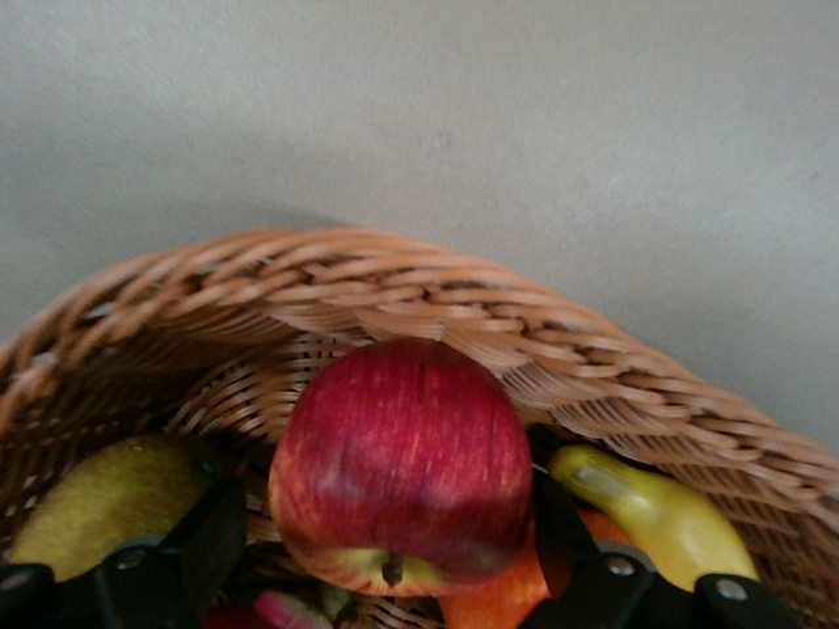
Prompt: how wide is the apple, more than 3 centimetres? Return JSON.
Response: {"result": true}

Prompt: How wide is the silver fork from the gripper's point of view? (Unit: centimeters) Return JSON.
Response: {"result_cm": null}

